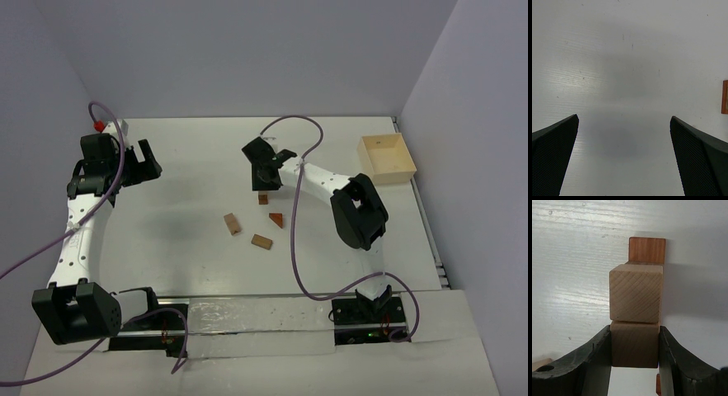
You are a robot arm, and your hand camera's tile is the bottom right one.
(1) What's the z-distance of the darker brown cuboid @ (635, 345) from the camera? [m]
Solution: Around 0.129 meters
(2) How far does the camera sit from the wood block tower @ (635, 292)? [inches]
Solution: Around 4.8 inches
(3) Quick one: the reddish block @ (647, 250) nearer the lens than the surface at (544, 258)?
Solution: Yes
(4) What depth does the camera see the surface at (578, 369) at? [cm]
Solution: Around 7.5 centimeters
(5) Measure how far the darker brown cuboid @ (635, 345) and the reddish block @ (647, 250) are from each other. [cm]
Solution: Around 8.1 centimeters
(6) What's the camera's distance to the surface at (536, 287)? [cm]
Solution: Around 21.2 centimeters
